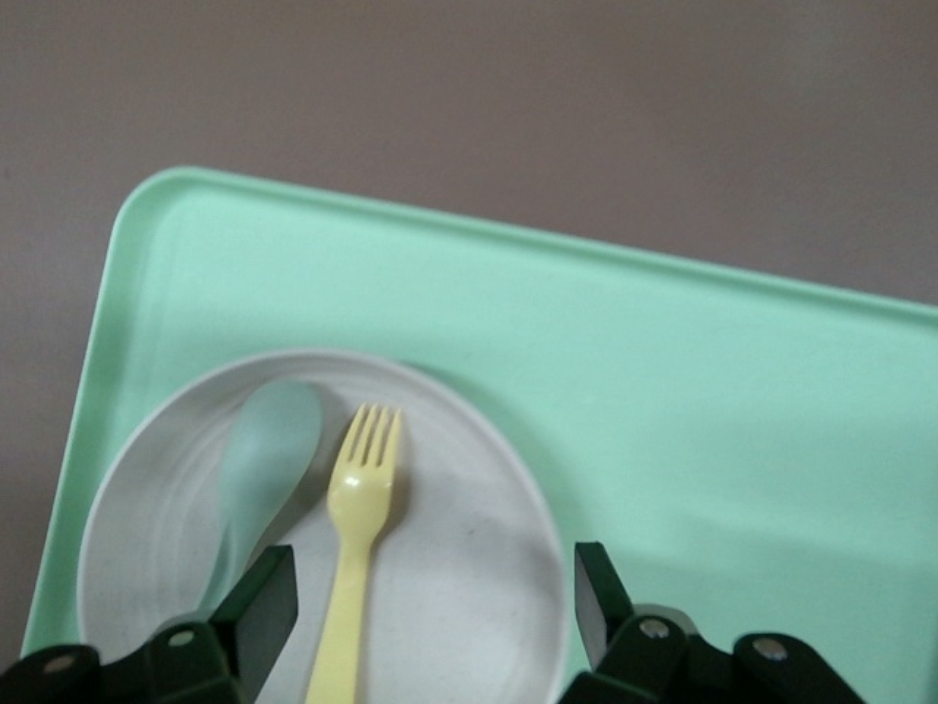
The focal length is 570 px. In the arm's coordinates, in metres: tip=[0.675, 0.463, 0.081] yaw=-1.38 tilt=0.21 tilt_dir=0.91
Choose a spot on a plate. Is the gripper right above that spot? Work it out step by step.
Plate: pixel (466, 619)
Going straight down, the gripper lands at: (469, 506)
Gap right in the picture ~ -0.002 m
Gap up in the picture ~ -0.047 m
Picture right, in the arm's axes = (cos(yaw), sin(yaw)) = (cos(-1.38), sin(-1.38)) = (0.190, -0.982)
Picture up, in the arm's axes = (-sin(yaw), cos(yaw)) = (0.982, 0.190)
Move = gap right * picture right + gap up * picture up = -0.002 * (0.190, -0.982) + (-0.047) * (0.982, 0.190) = (-0.047, -0.007) m
Goal = tip + move = (0.675, 0.463) + (-0.047, -0.007) = (0.628, 0.456) m
Distance to move = sqrt((-0.047)**2 + (-0.007)**2) = 0.048 m
Lined up (within 0.02 m)? 0.048 >= 0.02, so no
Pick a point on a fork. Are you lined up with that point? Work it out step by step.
Fork: pixel (362, 475)
Going straight down, the gripper lands at: (469, 506)
Gap right in the picture ~ -0.041 m
Gap up in the picture ~ 0.015 m
Picture right, in the arm's axes = (cos(yaw), sin(yaw)) = (cos(-1.38), sin(-1.38)) = (0.190, -0.982)
Picture up, in the arm's axes = (-sin(yaw), cos(yaw)) = (0.982, 0.190)
Move = gap right * picture right + gap up * picture up = -0.041 * (0.190, -0.982) + 0.015 * (0.982, 0.190) = (0.007, 0.043) m
Goal = tip + move = (0.675, 0.463) + (0.007, 0.043) = (0.682, 0.506) m
Distance to move = sqrt(0.007**2 + 0.043**2) = 0.044 m
Lined up (within 0.02 m)? 0.044 >= 0.02, so no
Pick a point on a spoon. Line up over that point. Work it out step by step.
Spoon: pixel (268, 453)
Going straight down, the gripper lands at: (469, 506)
Gap right in the picture ~ -0.076 m
Gap up in the picture ~ 0.025 m
Picture right, in the arm's axes = (cos(yaw), sin(yaw)) = (cos(-1.38), sin(-1.38)) = (0.190, -0.982)
Picture up, in the arm's axes = (-sin(yaw), cos(yaw)) = (0.982, 0.190)
Move = gap right * picture right + gap up * picture up = -0.076 * (0.190, -0.982) + 0.025 * (0.982, 0.190) = (0.010, 0.079) m
Goal = tip + move = (0.675, 0.463) + (0.010, 0.079) = (0.685, 0.542) m
Distance to move = sqrt(0.010**2 + 0.079**2) = 0.080 m
Lined up to begin with (within 0.02 m)? 0.080 >= 0.02, so no
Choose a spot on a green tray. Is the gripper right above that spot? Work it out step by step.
Green tray: pixel (721, 424)
Going straight down, the gripper lands at: (469, 506)
Gap right in the picture ~ 0.103 m
Gap up in the picture ~ 0.033 m
Picture right, in the arm's axes = (cos(yaw), sin(yaw)) = (cos(-1.38), sin(-1.38)) = (0.190, -0.982)
Picture up, in the arm's axes = (-sin(yaw), cos(yaw)) = (0.982, 0.190)
Move = gap right * picture right + gap up * picture up = 0.103 * (0.190, -0.982) + 0.033 * (0.982, 0.190) = (0.052, -0.095) m
Goal = tip + move = (0.675, 0.463) + (0.052, -0.095) = (0.727, 0.368) m
Distance to move = sqrt(0.052**2 + (-0.095)**2) = 0.108 m
Lined up (within 0.02 m)? 0.108 >= 0.02, so no
